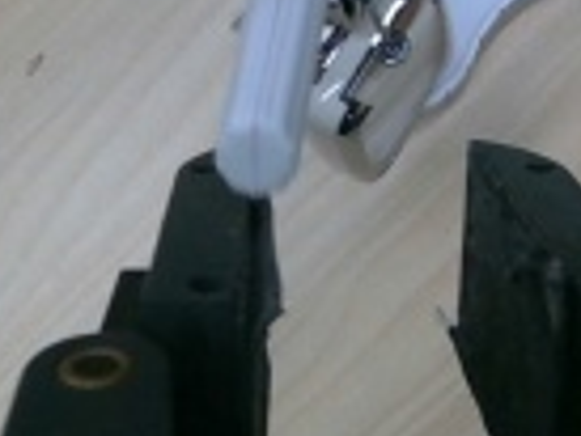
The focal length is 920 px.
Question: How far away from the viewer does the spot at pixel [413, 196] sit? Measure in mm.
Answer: 294mm.

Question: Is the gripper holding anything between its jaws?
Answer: No, the jaws are open and empty.

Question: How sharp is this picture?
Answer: It is blurry and low in detail.

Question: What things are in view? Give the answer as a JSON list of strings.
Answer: ["black gripper jaws", "pale handled tool with shiny metal parts", "light wood-grain surface"]

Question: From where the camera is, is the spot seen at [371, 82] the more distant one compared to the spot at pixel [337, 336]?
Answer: No.

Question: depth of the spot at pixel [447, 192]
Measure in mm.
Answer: 292mm.

